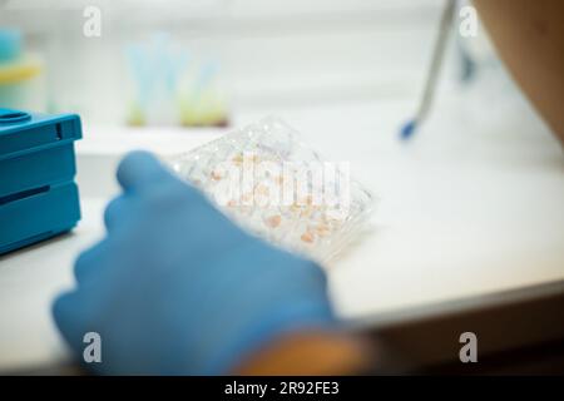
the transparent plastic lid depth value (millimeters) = 594
